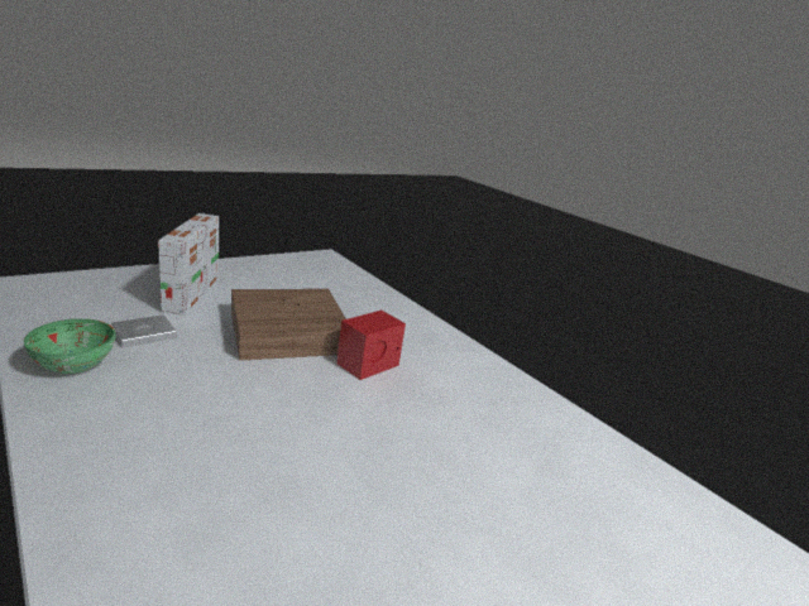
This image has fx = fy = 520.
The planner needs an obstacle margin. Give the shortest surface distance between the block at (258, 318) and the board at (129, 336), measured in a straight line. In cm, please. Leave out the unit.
7
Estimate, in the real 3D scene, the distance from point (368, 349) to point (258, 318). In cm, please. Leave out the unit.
15
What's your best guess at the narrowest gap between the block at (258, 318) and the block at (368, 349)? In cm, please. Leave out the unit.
1
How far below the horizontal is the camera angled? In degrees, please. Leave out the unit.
23
